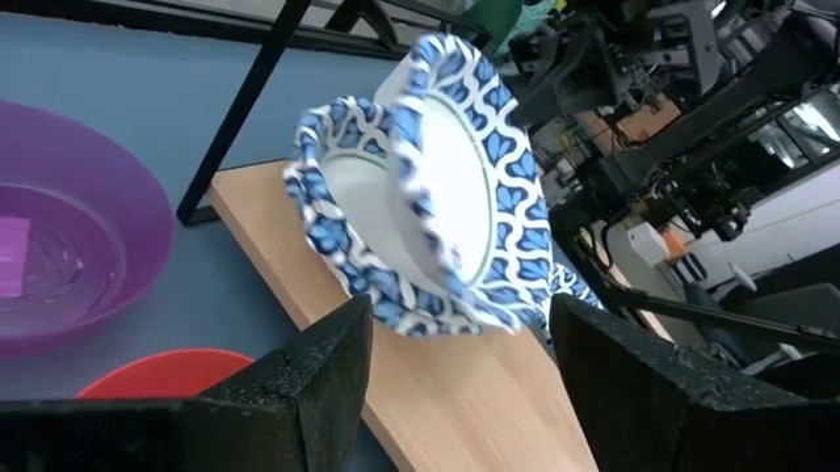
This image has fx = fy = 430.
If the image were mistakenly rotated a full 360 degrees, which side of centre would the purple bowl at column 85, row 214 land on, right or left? left
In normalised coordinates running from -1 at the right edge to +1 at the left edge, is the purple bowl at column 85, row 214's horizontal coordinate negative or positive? positive
